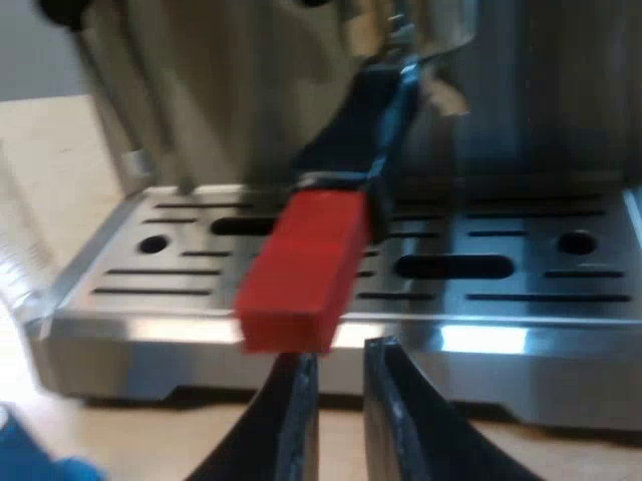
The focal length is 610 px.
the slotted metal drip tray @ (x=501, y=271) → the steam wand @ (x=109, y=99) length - 23cm
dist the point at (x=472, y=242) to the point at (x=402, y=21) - 12cm
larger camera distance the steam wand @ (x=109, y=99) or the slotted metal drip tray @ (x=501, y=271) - The steam wand
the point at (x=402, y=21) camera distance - 24cm
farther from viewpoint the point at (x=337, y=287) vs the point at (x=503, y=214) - The point at (x=503, y=214)
